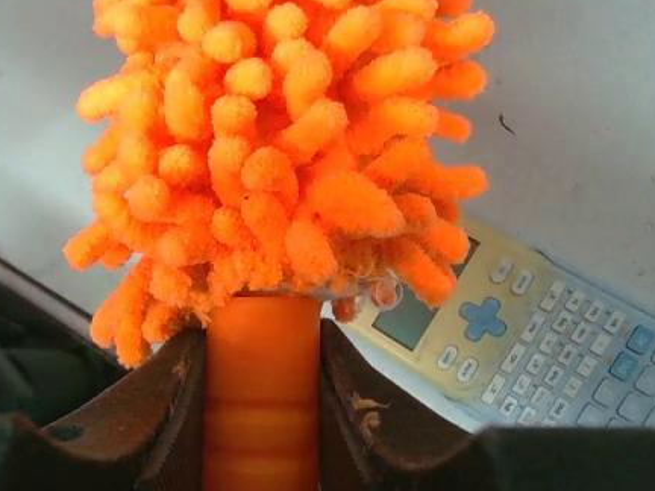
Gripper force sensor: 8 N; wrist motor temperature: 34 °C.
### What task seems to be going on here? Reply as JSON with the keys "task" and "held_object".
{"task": "holding or moving a duster, possibly to clean the surface", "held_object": "fluffy orange duster"}

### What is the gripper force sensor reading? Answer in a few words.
8 N

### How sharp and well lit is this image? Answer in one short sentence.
The scene is fairly bright, but the image looks somewhat soft and grainy.

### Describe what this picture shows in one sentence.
A gripper holds a fluffy orange duster by its orange handle above a pale surface, with a yellowish calculator lying partly behind it.

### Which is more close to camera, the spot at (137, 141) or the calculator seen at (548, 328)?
the spot at (137, 141)

